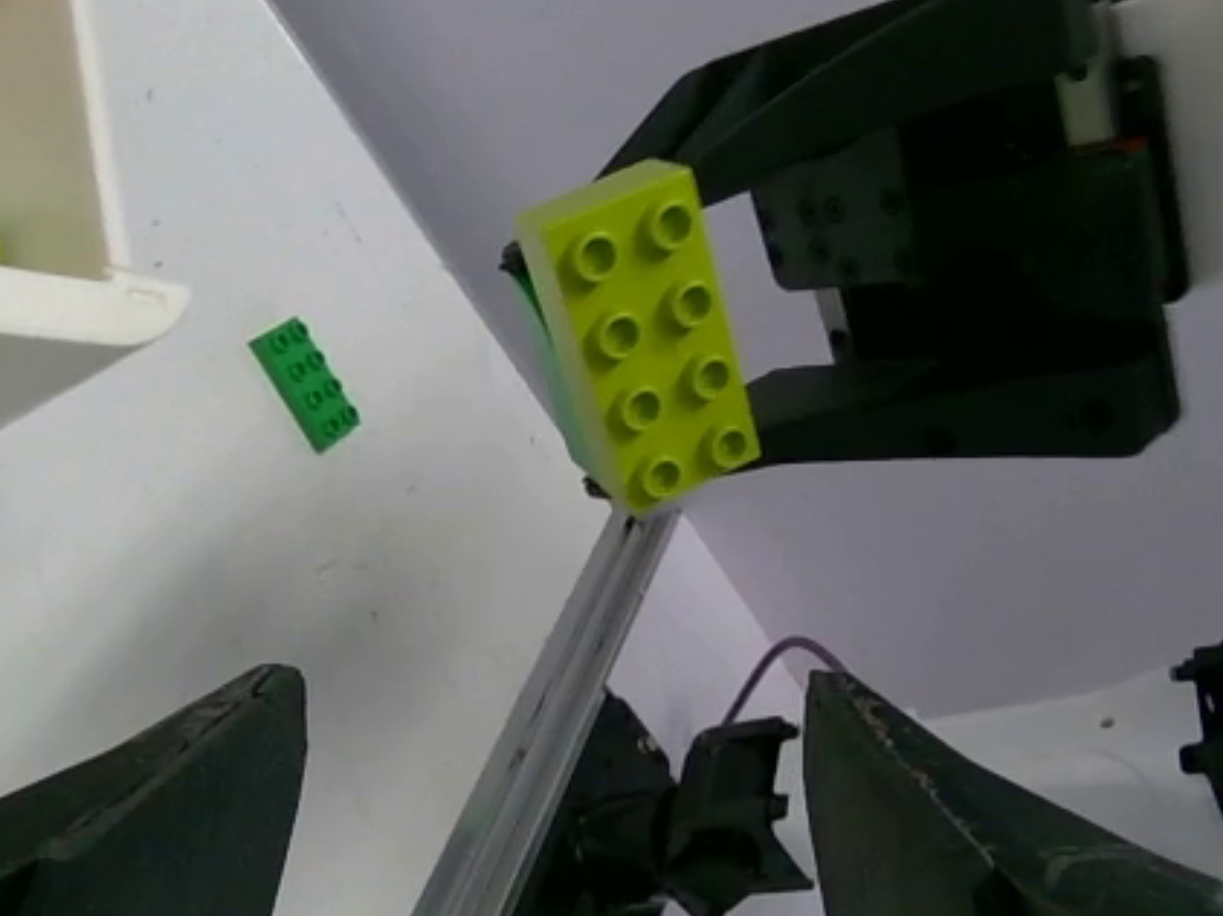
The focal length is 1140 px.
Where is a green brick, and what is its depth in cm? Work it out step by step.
Position in the image: (308, 384)
Edge pixels: (273, 329), (339, 438)
Size in pixels = √((339 - 273)² + (438 - 329)²) = 127 px
True size ≈ 6.3 cm
Distance = focal length × true size / size in pixels = 1140 × 6.3 / 127 = 56.6 cm
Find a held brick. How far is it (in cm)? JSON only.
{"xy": [641, 331], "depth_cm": 22.3}
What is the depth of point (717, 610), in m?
0.865
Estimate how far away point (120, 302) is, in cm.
23.2
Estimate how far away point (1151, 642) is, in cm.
80.9
